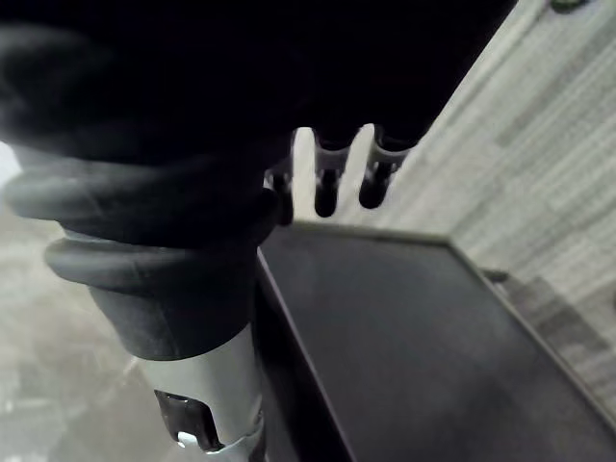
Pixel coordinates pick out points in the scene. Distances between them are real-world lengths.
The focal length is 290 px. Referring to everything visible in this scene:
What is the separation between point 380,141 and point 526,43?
0.70 metres

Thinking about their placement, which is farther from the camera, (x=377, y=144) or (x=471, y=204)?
(x=471, y=204)

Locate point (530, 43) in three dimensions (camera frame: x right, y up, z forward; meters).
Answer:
(0.439, 0.379, 0.547)

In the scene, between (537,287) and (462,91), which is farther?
(462,91)

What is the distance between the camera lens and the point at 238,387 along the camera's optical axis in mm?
99

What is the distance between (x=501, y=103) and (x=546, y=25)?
0.14 metres

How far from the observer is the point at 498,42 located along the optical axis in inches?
23.36

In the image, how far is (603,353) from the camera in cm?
46.0

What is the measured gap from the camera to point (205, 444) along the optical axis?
0.355 ft

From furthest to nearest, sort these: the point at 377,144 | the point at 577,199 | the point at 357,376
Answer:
the point at 577,199 > the point at 357,376 > the point at 377,144

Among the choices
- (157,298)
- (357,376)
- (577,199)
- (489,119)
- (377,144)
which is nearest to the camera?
(157,298)

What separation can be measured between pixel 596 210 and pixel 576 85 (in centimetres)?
22.1

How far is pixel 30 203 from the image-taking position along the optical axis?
5.3cm

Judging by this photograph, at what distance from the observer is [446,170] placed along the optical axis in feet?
2.23

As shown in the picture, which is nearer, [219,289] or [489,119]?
[219,289]

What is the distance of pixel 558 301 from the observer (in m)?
0.51

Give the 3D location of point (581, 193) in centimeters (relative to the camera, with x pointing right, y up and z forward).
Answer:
(47.5, 8.1, 48.7)

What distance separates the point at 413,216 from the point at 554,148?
0.992 feet

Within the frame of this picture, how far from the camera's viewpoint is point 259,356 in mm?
194

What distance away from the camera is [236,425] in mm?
112

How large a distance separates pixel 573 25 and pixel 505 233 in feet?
1.25

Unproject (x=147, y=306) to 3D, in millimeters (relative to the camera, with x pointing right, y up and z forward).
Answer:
(-38, -16, 72)

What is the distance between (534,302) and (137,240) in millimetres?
678
